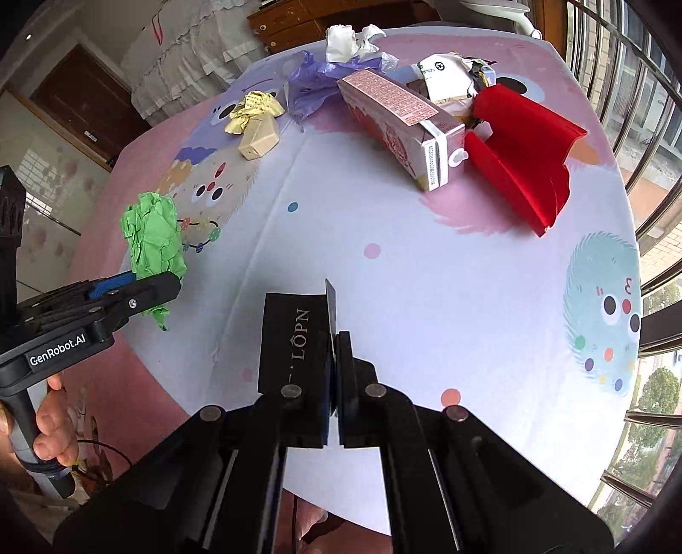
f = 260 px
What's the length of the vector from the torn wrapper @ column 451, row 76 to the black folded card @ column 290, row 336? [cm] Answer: 21.4 centimeters
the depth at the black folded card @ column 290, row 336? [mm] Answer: 134 millimeters
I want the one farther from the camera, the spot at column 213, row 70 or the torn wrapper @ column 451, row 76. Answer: The spot at column 213, row 70
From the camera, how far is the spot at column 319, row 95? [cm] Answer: 24.2 centimeters
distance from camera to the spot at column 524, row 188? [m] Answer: 0.132 meters
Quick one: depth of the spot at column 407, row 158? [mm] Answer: 174 millimeters
